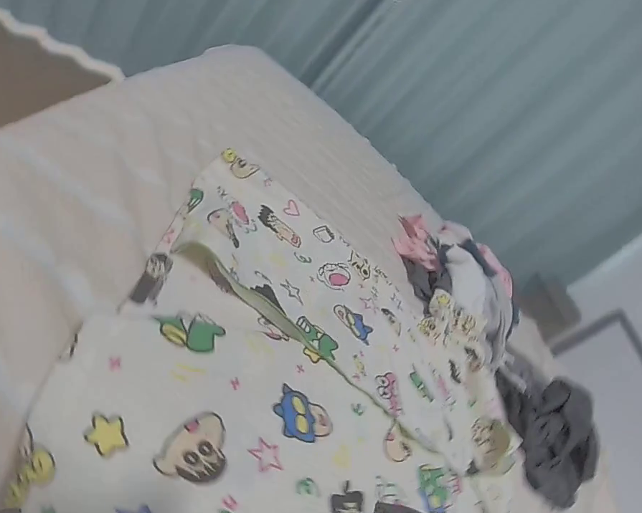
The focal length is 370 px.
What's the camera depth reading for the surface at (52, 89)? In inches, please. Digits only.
40.8
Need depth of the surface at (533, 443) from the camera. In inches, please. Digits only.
25.8
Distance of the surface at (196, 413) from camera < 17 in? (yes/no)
Yes.
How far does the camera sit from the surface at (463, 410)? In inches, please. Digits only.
19.8
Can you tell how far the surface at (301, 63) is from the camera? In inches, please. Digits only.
55.0
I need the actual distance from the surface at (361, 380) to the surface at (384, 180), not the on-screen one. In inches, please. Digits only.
33.4
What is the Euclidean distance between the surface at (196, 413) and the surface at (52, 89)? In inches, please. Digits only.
54.1
